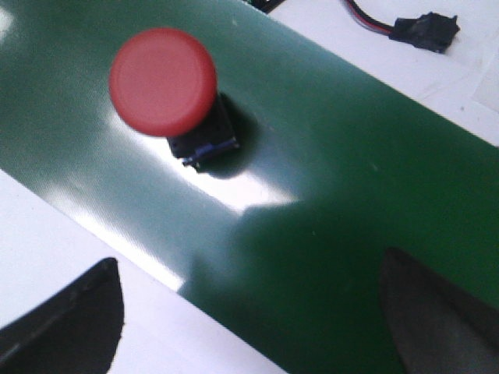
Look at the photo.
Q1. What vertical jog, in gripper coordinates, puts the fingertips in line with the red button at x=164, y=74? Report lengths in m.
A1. You'd move 0.058 m up.

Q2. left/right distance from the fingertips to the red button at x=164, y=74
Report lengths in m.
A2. Probably 0.032 m to the left.

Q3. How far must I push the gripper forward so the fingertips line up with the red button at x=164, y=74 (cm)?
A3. Roughly 3.9 cm.

